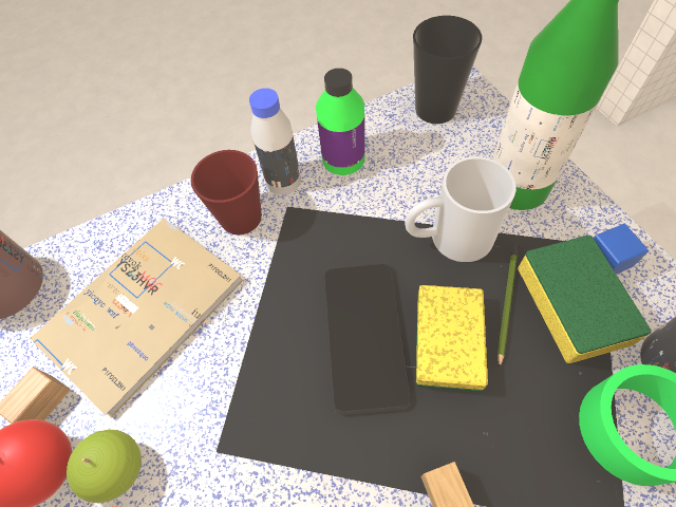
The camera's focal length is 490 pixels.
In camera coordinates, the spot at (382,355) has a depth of 0.485 meters.
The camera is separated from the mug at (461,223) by 0.482 meters.
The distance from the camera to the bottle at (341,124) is 0.537 meters.
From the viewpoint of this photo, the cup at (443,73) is 0.566 meters away.
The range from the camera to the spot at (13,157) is 1.790 meters.
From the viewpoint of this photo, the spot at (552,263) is 0.494 meters away.
